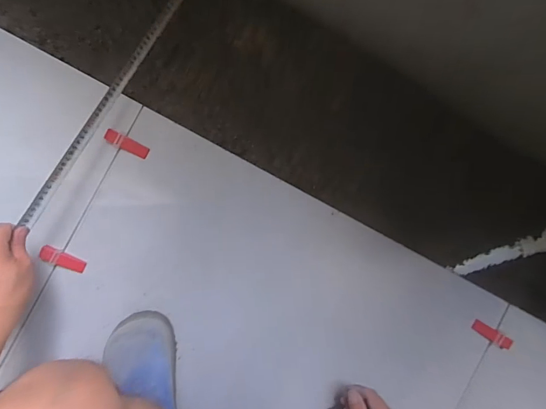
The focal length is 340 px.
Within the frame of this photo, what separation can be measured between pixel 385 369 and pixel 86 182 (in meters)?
0.65

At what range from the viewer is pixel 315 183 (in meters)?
0.62

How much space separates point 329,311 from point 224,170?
0.32 metres

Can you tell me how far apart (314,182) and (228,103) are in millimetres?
206

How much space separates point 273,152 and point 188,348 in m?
0.38

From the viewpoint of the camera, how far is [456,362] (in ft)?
2.17

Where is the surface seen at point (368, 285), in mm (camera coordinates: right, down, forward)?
(179, 153, 649)

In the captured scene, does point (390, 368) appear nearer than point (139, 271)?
No

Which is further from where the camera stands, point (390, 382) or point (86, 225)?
point (390, 382)

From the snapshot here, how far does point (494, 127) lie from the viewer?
0.67 m

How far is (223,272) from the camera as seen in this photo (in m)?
0.62

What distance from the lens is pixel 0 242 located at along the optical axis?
46.5 cm

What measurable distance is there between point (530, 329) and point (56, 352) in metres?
0.86

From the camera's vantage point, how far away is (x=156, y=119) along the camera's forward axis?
0.59 m

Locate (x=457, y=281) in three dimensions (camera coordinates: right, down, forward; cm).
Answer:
(33.8, 14.2, 63.1)

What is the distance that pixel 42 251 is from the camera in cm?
57.3

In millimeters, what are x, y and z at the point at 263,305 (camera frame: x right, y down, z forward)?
(-18, 183, 624)

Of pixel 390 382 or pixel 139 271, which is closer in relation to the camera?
pixel 139 271

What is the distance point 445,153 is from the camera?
702 mm

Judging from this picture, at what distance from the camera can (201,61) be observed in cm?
60.0

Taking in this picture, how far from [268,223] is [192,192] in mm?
146
